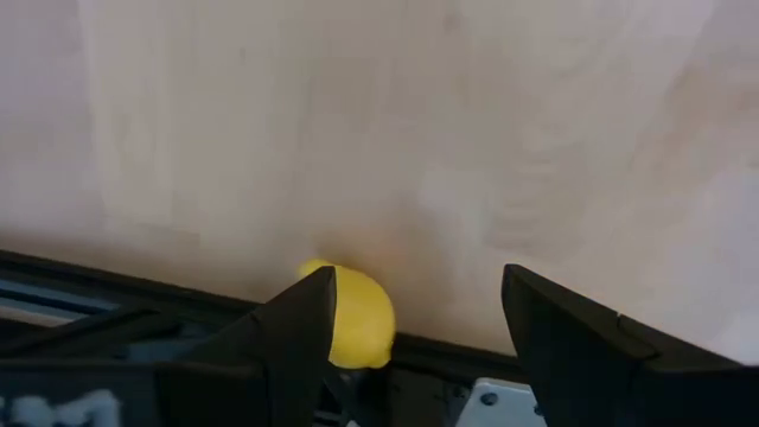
Distance from the jaw tips to the yellow lemon along the approach axis? Use a full sentence.
=> The axial distance from the jaws to the yellow lemon is 2.3 inches.
In the image from the wrist camera, what shift lines the gripper up on the yellow lemon? Use a full sentence.
=> Aligning the claw with the yellow lemon in the end effector's frame takes 1.0 inches to the left and 2.1 inches down.
